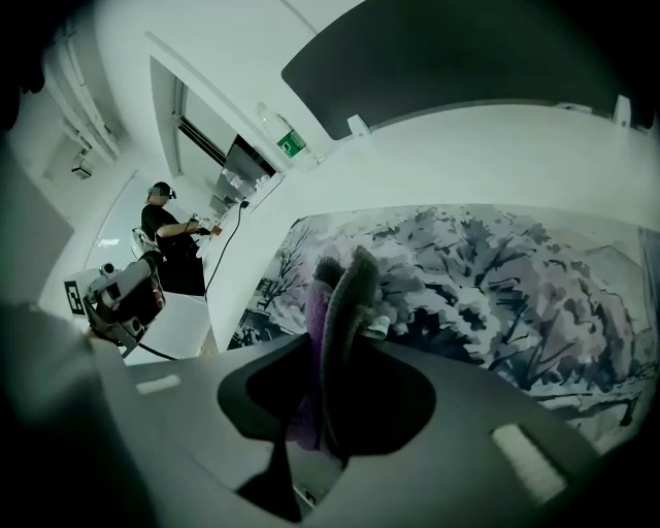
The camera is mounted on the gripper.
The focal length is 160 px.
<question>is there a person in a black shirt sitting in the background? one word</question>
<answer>Yes</answer>
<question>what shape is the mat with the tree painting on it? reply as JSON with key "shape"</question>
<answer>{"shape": "rectangle"}</answer>
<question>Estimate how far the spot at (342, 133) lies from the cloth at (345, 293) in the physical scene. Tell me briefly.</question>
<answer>Close to 44.2 centimeters.</answer>
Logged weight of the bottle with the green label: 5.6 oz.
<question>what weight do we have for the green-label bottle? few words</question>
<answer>5.6 oz</answer>
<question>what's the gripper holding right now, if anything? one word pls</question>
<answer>Cloth</answer>
